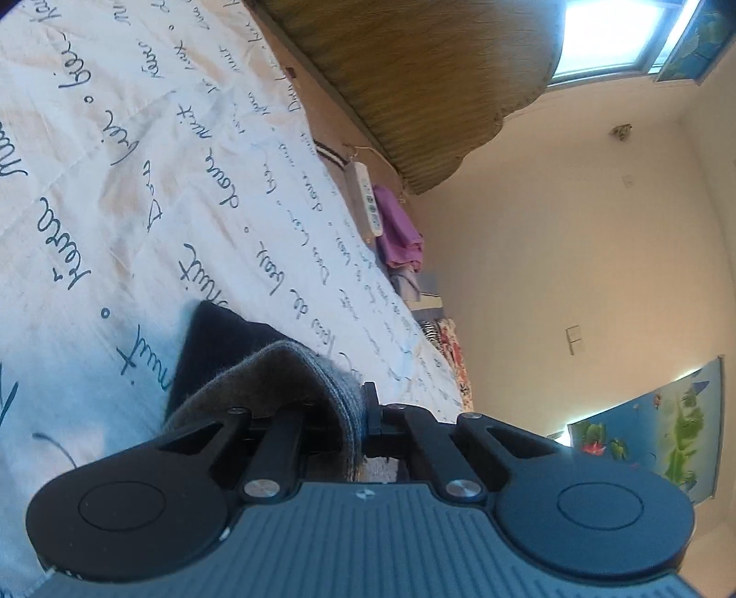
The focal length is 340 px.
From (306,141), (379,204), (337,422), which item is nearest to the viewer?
(337,422)

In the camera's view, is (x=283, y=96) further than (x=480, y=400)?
No

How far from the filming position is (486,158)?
1.845m

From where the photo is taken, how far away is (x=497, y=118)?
122.4 centimetres

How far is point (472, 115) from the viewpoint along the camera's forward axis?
45.41 inches

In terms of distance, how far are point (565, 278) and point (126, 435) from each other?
2121mm

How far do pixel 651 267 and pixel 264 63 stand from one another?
2.311 meters

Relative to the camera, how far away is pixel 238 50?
0.256m

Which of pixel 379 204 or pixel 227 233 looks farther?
pixel 379 204

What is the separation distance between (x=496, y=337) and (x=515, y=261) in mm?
460

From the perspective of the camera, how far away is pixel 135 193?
5.48 inches

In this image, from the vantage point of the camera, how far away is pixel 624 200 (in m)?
1.614

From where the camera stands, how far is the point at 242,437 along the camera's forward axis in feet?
0.277

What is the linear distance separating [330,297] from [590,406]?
2.106 m

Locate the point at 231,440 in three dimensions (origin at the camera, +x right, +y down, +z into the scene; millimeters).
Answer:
(-33, 33, 77)

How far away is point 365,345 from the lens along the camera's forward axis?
1.264ft

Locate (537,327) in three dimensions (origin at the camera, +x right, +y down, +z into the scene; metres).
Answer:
(1.025, 0.108, 1.830)

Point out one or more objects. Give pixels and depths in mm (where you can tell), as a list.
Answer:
- bedspread [138, 193]: 141 mm
- grey sweater [285, 377]
